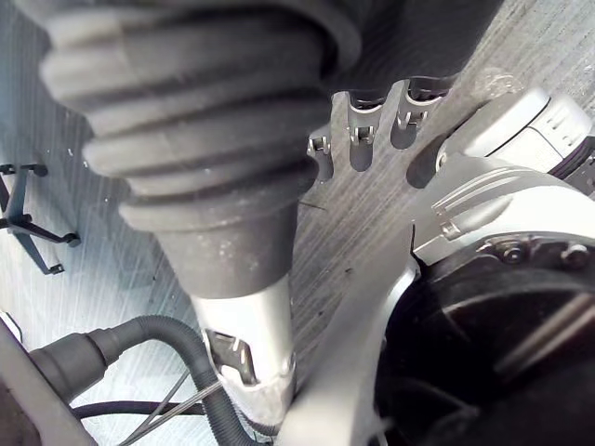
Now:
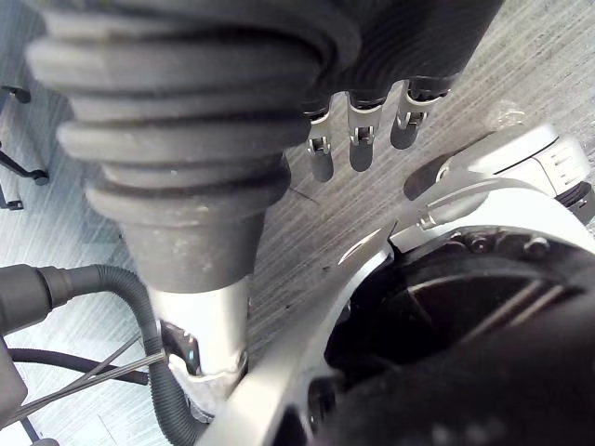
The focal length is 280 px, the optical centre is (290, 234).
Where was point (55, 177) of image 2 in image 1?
[85, 237]
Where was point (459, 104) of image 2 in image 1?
hidden
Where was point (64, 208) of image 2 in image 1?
[99, 263]
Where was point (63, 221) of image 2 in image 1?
[101, 275]
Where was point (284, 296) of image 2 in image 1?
[315, 304]
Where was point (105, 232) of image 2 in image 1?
[140, 277]
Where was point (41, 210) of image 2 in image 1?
[80, 268]
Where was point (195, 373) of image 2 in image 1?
moved
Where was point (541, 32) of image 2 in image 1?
out of view
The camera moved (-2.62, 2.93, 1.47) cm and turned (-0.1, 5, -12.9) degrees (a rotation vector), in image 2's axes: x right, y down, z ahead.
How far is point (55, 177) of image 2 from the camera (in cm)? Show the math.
Match in image 1: (85, 237)
Lens distortion: small
Without the rotation = (85, 237) rotated by (0.1, -5, 12.9) degrees = (50, 185)
Parallax in y = 185 − 177 = 8 px, too small to triangulate
Estimated depth ≈ 114.9 cm
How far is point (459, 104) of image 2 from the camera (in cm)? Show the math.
Match in image 1: hidden, so can't triangulate
Estimated depth ≈ 51.7 cm
